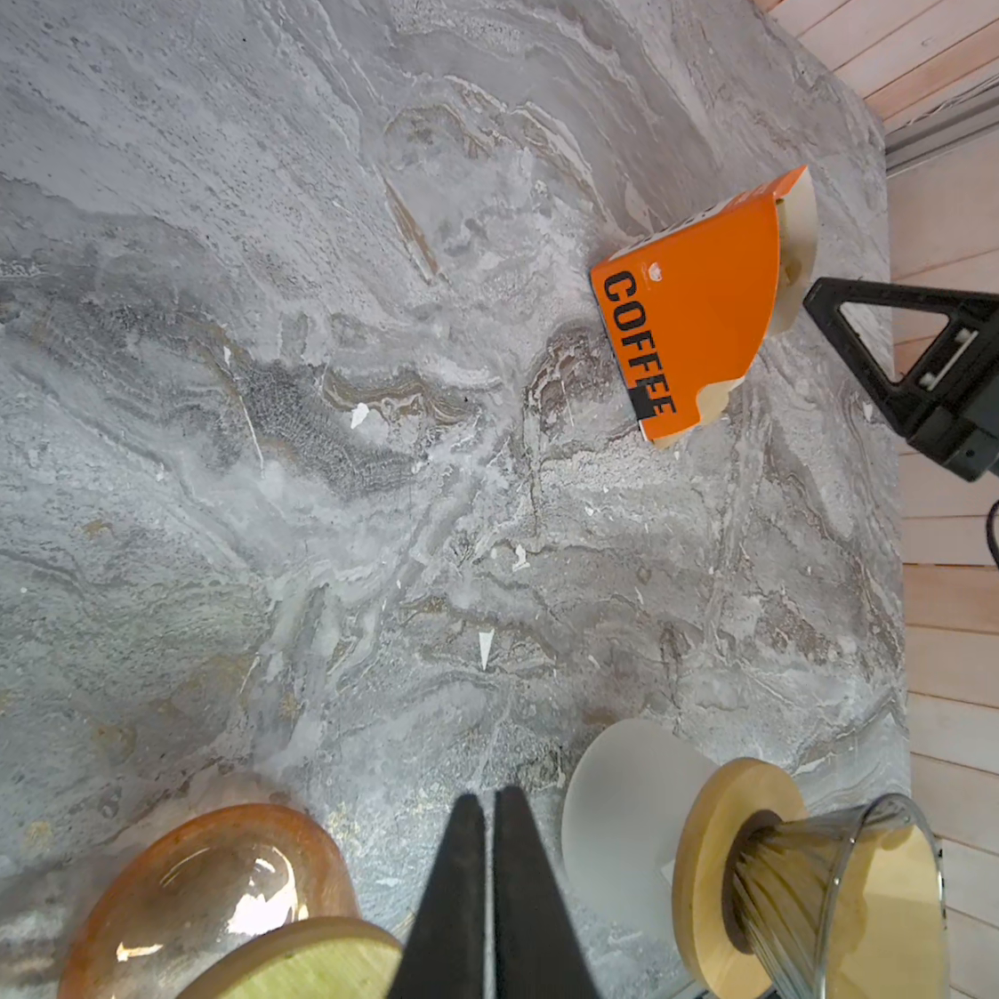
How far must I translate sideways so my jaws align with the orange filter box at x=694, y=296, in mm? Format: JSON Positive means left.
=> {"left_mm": -121}
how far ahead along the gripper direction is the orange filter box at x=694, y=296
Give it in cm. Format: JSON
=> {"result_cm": 28.9}
